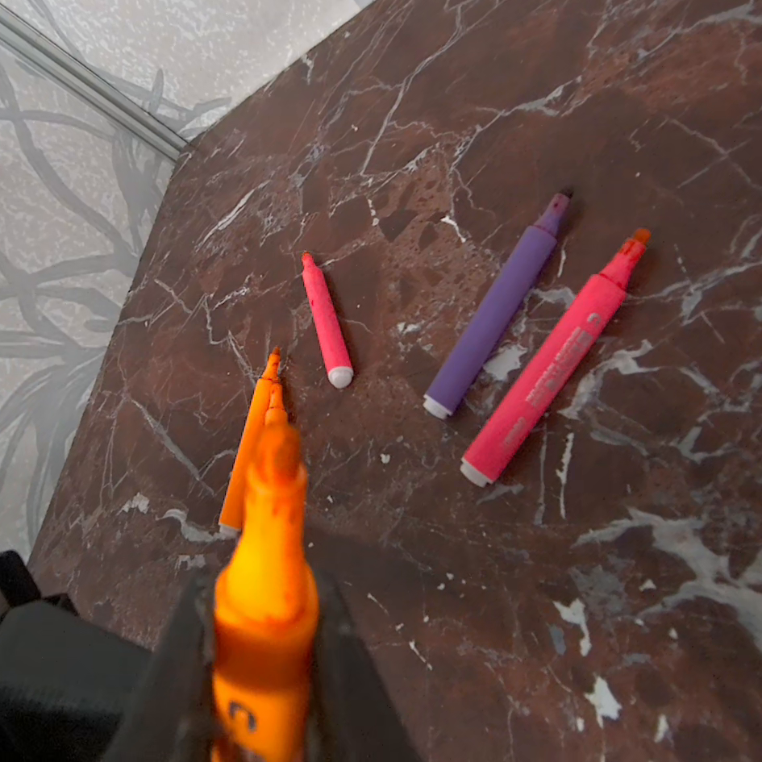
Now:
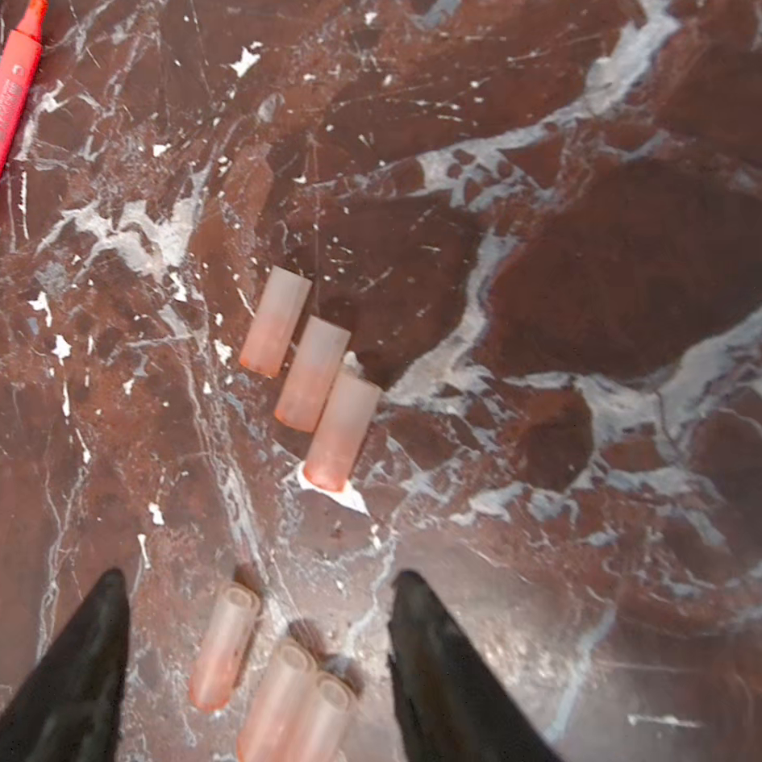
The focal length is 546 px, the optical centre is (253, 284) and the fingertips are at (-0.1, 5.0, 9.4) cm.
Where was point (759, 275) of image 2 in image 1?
out of view
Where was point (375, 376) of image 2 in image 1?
out of view
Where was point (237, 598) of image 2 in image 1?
out of view
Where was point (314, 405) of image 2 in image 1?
out of view
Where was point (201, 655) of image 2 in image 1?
out of view
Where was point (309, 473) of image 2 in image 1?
out of view
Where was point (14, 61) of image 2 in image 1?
[591, 308]
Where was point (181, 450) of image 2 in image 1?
out of view
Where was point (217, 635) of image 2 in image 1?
out of view
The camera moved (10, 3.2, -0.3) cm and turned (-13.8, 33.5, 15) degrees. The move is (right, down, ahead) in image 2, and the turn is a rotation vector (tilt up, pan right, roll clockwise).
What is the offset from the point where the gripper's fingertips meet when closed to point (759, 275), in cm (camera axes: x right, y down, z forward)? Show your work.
In image 1: out of view, so can't triangulate
Depth by eye ≈ 14.9 cm
Right of the camera = (x - centre x) · depth / focal length = (759 - 253) · 14.9 / 546 = 13.8 cm
Down from the camera = (y - centre y) · depth / focal length = (275 - 284) · 14.9 / 546 = -0.2 cm
From the fingertips = (right, down, depth) - fingertips = (13.8, -0.2, 14.9) - (-0.1, 5.0, 9.4) = (13.9, -5.2, 5.5) cm
If I closed now, would that point be between the fingertips? no
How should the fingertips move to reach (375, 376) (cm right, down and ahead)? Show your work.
In image 1: out of view, so can't triangulate
Depth by eye ≈ 19.0 cm
Right of the camera ≈ 4.3 cm
Down from the camera ≈ 3.0 cm
From the fingertips = (right, down, depth) - fingertips = (4.3, 3.0, 19.0) - (-0.1, 5.0, 9.4) = (4.4, -2.0, 9.6) cm
If I closed now, would that point be between the fingertips? no
